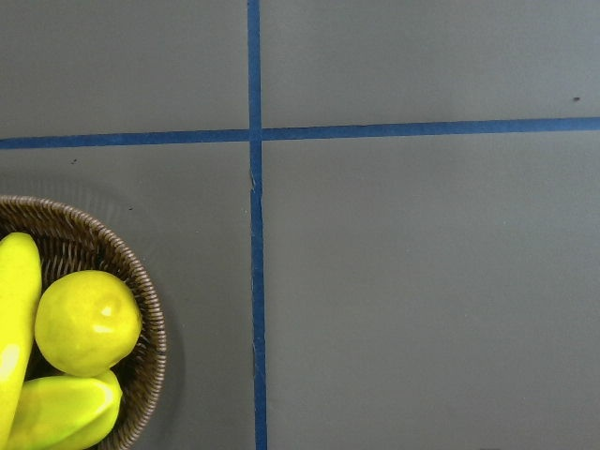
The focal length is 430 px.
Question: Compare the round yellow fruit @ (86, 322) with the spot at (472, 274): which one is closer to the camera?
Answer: the round yellow fruit @ (86, 322)

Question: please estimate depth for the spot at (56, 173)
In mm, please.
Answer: 377 mm

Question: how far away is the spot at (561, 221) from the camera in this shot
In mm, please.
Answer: 349 mm

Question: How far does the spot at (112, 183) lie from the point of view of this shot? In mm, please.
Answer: 373 mm

